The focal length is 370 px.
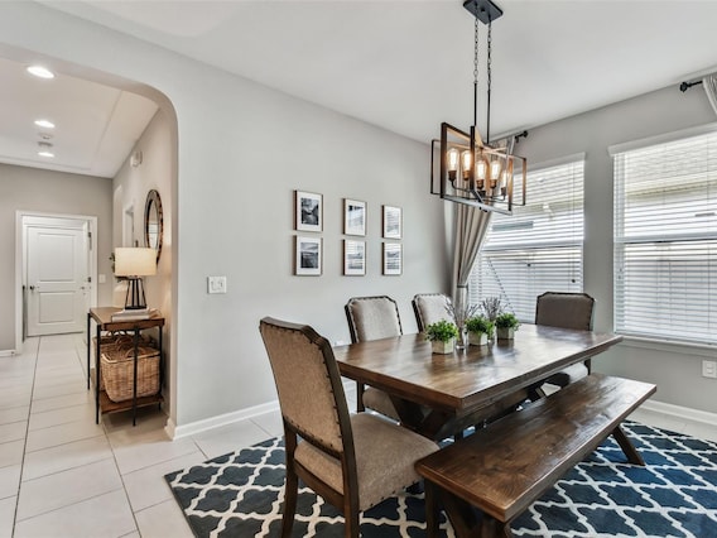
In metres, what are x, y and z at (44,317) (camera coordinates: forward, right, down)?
(6.06, -5.05, 0.78)

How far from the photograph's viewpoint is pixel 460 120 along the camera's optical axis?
146 inches

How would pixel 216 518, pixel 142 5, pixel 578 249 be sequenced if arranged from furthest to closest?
pixel 578 249, pixel 142 5, pixel 216 518

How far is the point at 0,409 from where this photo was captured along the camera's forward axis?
3125 mm

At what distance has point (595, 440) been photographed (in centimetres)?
164

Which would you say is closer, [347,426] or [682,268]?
[347,426]

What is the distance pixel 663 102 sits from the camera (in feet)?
10.0

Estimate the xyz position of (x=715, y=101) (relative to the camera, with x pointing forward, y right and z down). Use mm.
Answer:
(2727, 2656, -1246)

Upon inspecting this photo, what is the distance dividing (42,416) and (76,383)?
940mm

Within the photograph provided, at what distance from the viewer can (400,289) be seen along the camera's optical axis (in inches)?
163

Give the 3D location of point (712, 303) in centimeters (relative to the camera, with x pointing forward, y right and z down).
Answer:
(285, 275, 27)

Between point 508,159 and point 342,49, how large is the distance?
4.44ft

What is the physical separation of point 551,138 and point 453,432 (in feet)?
10.5

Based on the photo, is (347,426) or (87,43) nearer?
(347,426)

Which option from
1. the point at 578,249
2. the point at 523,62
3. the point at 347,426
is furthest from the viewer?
the point at 578,249

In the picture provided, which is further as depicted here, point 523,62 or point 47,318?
point 47,318

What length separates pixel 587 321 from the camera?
114 inches

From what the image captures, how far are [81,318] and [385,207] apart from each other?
5.65m

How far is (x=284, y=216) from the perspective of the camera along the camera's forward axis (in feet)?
10.4

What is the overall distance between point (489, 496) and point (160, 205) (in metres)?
3.23

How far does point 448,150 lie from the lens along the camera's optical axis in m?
2.05

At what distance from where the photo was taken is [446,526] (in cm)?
172

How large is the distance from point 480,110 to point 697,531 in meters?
3.27
